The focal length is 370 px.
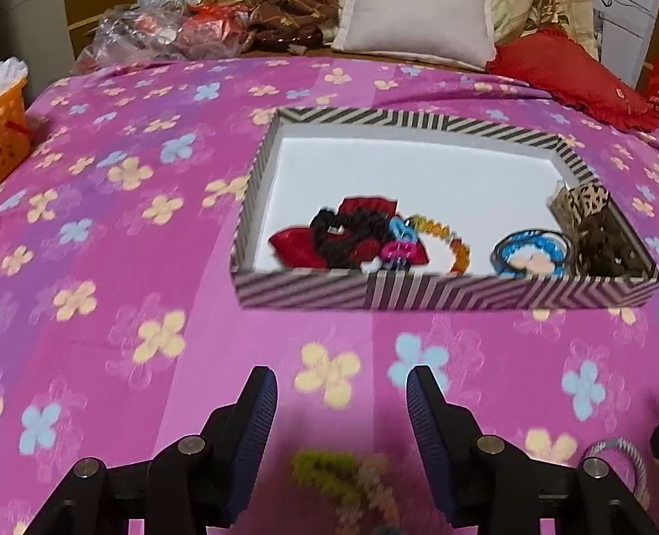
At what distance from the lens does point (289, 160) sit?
1.123 feet

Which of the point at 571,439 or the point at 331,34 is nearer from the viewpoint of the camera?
the point at 571,439

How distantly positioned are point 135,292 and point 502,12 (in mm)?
1100

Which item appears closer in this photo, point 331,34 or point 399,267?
point 399,267

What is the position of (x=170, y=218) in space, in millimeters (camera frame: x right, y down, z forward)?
(-135, -43, 288)

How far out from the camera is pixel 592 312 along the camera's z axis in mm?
226

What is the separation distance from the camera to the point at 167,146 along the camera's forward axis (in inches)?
13.41

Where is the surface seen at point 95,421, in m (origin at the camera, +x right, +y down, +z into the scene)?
(-0.139, 0.088, 0.168)

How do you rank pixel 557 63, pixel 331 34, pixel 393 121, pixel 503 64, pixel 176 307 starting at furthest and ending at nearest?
1. pixel 331 34
2. pixel 503 64
3. pixel 557 63
4. pixel 393 121
5. pixel 176 307

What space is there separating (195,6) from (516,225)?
0.937 meters

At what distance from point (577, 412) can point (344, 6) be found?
37.90 inches

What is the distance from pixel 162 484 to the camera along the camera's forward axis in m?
0.061

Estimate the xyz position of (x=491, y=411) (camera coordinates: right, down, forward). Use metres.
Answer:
(0.091, 0.081, 0.180)

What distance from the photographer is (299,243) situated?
23.7 cm

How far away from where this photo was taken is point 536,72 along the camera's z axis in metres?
0.610

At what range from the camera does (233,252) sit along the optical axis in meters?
0.207

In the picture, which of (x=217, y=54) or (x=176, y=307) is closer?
(x=176, y=307)

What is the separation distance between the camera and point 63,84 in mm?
558

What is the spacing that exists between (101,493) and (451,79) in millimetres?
655

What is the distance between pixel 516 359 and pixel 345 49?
2.677ft

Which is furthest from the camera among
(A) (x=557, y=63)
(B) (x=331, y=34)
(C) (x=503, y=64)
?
(B) (x=331, y=34)

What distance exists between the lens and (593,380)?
0.615 feet

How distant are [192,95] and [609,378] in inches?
23.45
